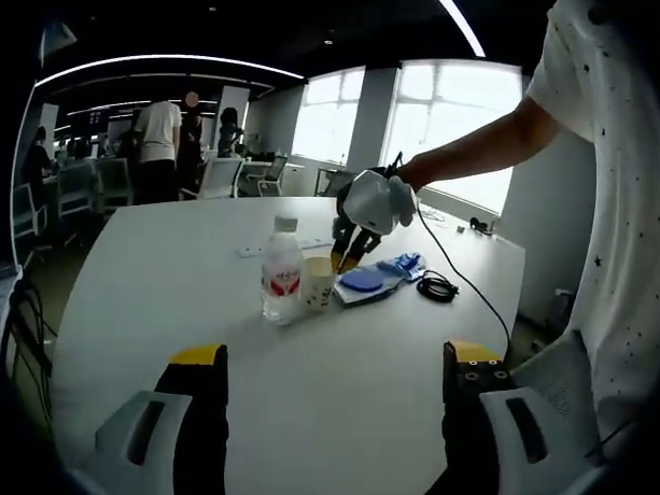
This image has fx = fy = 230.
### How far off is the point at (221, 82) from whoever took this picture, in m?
The point at (221, 82) sits about 4.103 meters away.

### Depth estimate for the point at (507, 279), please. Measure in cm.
70.4 centimeters from the camera.

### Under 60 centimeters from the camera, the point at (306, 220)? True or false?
False.

